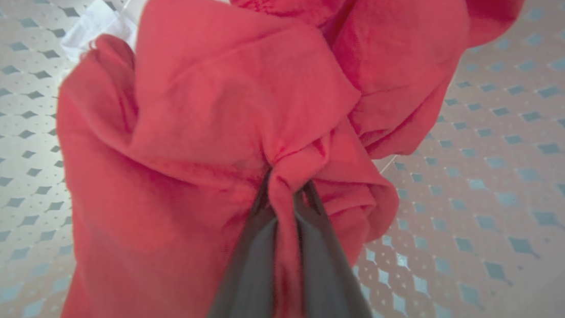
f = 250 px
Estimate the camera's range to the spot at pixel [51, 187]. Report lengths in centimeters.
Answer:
15.0
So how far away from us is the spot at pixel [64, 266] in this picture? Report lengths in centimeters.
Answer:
13.2
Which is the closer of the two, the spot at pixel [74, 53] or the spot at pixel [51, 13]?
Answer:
spot at pixel [51, 13]
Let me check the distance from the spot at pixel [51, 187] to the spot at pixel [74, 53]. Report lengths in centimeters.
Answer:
8.0
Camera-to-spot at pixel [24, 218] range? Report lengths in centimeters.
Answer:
13.1
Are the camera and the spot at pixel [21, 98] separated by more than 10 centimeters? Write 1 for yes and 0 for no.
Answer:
1
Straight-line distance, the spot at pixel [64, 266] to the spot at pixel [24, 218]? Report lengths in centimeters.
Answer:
3.3
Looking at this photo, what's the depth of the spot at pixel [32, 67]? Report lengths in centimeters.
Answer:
13.0
